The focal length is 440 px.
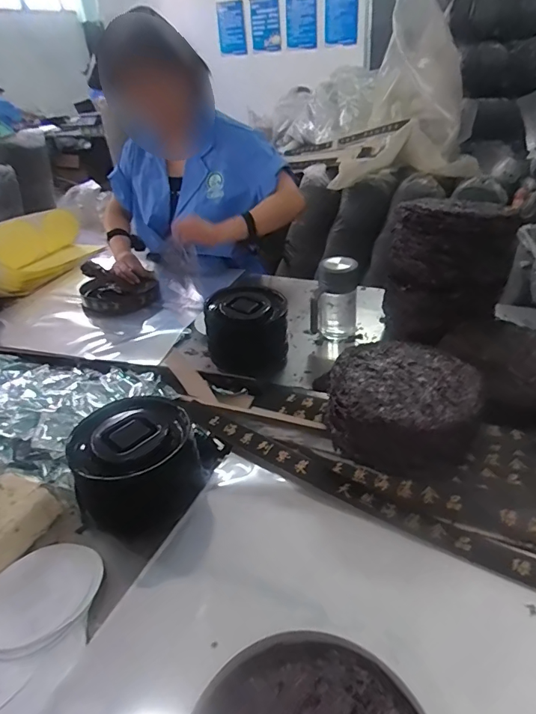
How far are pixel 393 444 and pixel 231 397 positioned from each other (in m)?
0.293

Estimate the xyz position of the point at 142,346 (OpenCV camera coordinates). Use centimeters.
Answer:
(-28.6, -2.5, 101.6)

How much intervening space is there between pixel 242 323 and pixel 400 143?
1.473 m

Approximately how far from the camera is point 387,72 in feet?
7.232

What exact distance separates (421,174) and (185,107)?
3.215ft

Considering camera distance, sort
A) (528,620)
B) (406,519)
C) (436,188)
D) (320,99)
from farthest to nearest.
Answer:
(320,99) > (436,188) > (406,519) > (528,620)

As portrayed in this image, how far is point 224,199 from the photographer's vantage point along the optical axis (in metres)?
1.227

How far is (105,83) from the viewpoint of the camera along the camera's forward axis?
1237mm

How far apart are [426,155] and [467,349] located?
1313mm

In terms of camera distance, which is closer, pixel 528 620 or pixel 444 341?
pixel 528 620

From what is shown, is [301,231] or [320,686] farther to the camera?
[301,231]

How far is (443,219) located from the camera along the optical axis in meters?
0.767

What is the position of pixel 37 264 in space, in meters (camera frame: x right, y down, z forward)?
(-0.796, -0.319, 1.533)

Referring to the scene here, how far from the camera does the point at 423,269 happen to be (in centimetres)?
83.5

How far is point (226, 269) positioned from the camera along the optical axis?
1.364 m

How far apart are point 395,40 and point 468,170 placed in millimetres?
905

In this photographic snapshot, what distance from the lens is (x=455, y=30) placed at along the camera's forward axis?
7.457ft

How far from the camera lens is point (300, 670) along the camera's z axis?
16.03 inches

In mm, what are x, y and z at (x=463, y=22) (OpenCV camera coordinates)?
(981, -1675, 2229)

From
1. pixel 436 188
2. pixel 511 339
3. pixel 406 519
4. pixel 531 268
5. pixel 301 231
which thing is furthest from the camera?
pixel 301 231

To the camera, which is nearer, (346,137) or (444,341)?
(444,341)

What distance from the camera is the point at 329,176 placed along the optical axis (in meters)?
1.959

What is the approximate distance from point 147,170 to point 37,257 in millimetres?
519
